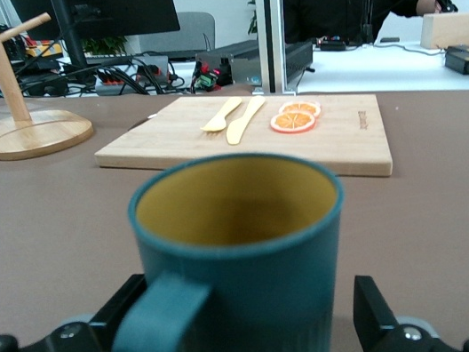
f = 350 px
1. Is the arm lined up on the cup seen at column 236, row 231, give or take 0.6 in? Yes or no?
no
